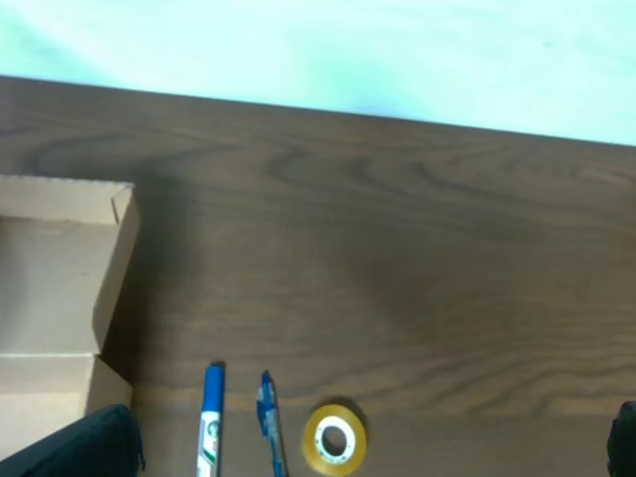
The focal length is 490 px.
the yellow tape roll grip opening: 0.053 m
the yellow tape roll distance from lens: 0.398 m
